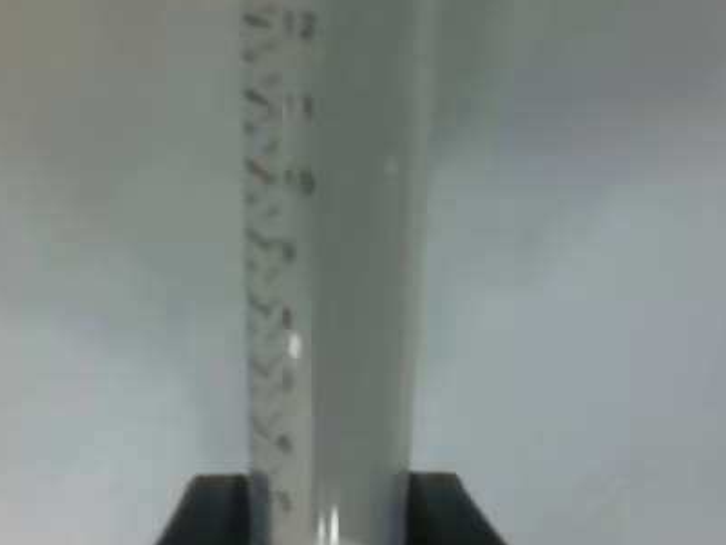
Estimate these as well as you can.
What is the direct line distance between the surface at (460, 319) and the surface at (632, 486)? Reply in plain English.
The distance from the surface at (460, 319) to the surface at (632, 486) is 38mm.
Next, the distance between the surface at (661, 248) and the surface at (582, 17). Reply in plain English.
A straight line from the surface at (661, 248) to the surface at (582, 17) would be 33mm long.
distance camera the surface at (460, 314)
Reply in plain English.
The surface at (460, 314) appears at a camera distance of 149mm.
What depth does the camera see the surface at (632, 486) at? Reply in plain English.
The depth of the surface at (632, 486) is 163mm.
